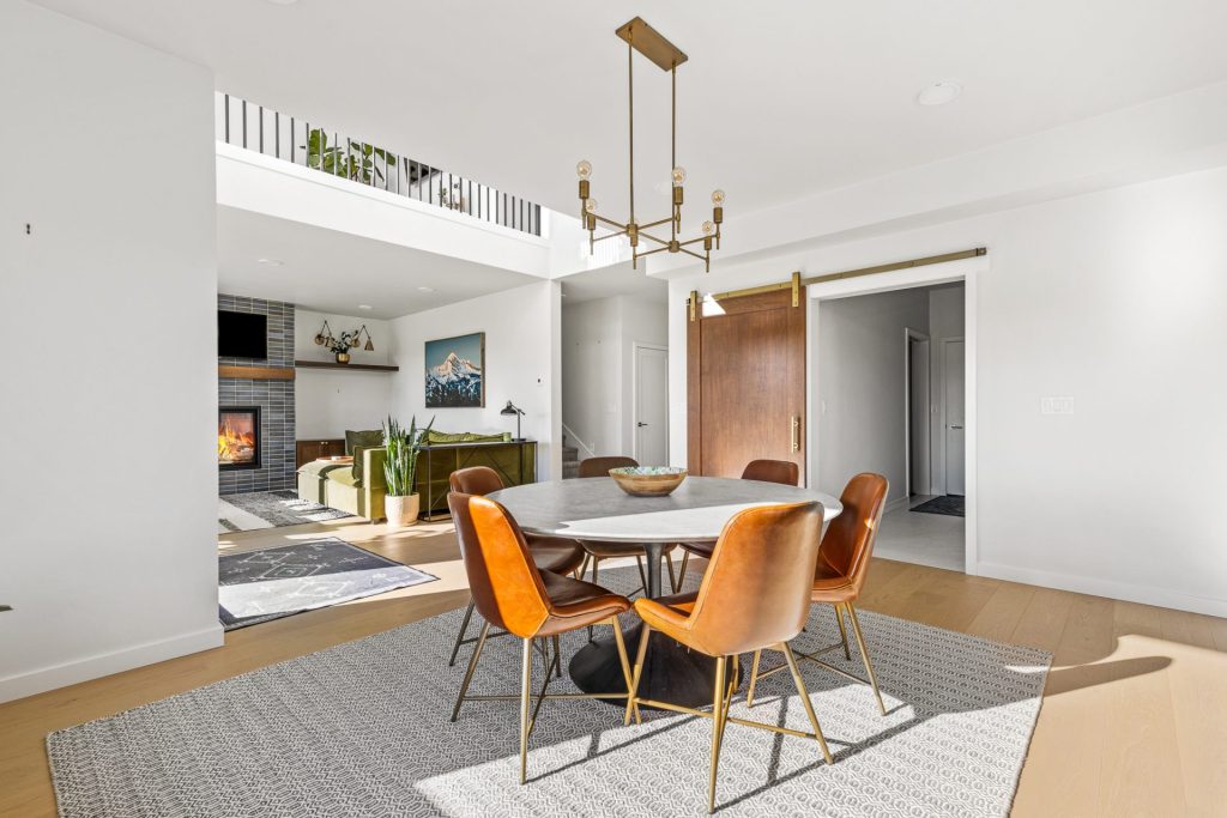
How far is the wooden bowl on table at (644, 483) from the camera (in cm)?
241.2
